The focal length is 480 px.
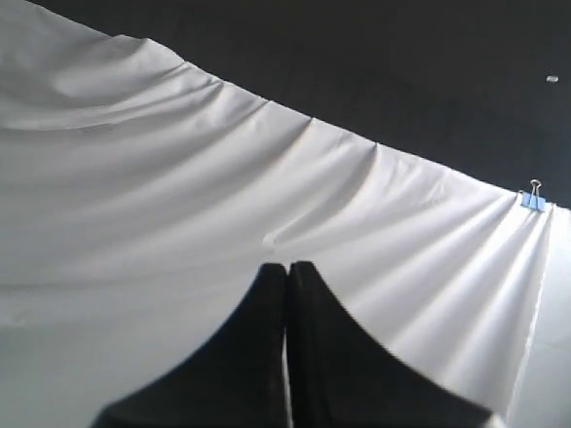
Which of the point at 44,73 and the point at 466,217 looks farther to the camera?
the point at 466,217

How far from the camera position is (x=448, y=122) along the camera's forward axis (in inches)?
68.43

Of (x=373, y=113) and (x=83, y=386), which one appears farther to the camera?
(x=373, y=113)

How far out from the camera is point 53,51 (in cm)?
67.5

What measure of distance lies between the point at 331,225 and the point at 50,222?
0.389 metres

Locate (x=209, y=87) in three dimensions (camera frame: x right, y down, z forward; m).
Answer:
(-0.116, -0.195, 0.729)

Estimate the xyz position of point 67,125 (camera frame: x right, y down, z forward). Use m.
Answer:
(-0.295, -0.120, 0.649)

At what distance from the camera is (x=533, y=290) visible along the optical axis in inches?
31.67

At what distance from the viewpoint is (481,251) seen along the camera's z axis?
794 millimetres

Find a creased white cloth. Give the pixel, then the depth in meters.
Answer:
(122, 171), 0.661 meters

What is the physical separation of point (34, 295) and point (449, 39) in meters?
1.547

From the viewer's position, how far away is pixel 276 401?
6.4 cm

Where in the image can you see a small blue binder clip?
[533,198]

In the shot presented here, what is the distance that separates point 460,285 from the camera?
2.520 feet

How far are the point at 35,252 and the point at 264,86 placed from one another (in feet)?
3.642

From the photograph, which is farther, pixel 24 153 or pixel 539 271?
pixel 539 271

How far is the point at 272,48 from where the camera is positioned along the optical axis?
5.273 ft

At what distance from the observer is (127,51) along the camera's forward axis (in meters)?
0.702

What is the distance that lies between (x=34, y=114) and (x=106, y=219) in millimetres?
168
